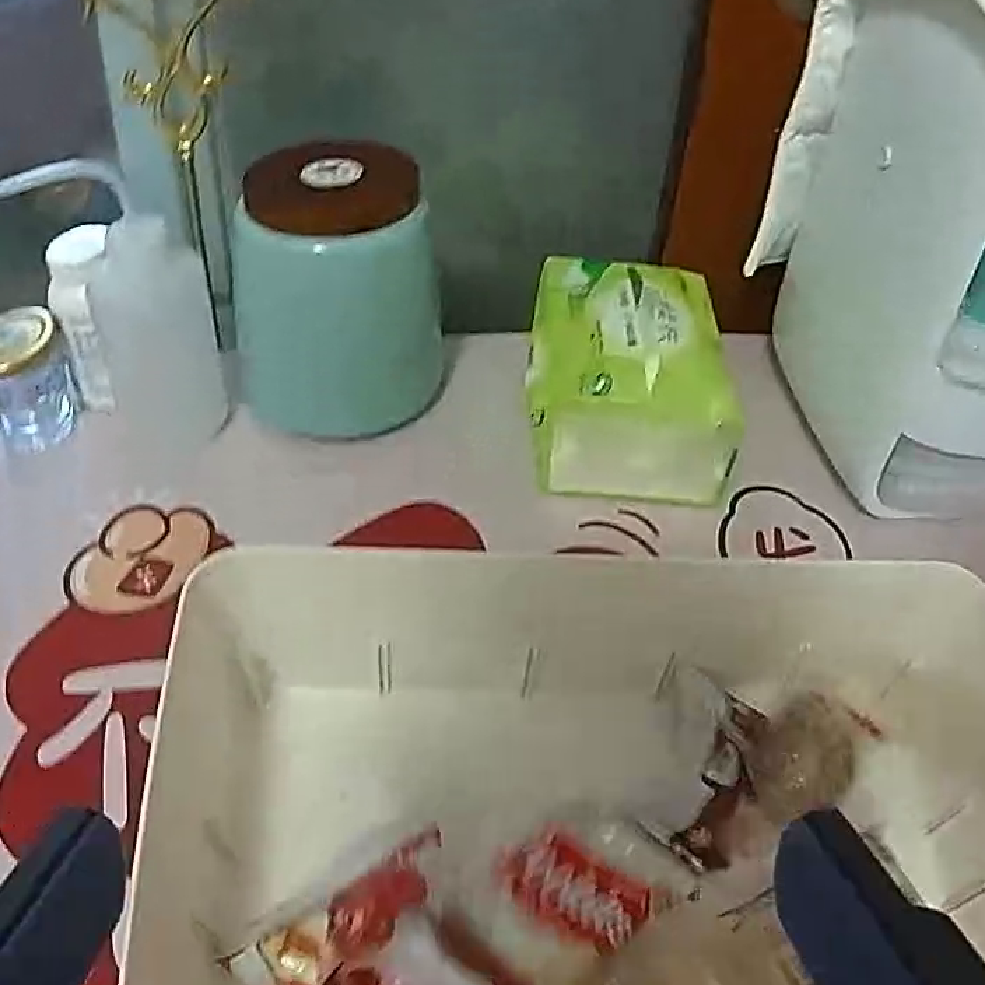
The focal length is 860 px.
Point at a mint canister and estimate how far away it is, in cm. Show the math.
Location: (340, 332)
Endpoints: (235, 298), (437, 280)
Apparent size = √((437 - 235)² + (298 - 280)²) = 203 px
Real size ≈ 10.1 cm
Depth = focal length × real size / apparent size = 860 × 10.1 / 203 = 42.8 cm
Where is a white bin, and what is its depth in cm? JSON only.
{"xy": [340, 693], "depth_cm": 36.1}
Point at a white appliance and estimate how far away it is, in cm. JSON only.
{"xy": [938, 357], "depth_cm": 33.6}
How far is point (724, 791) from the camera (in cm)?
31.5
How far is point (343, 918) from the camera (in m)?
0.256
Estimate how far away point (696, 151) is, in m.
0.454
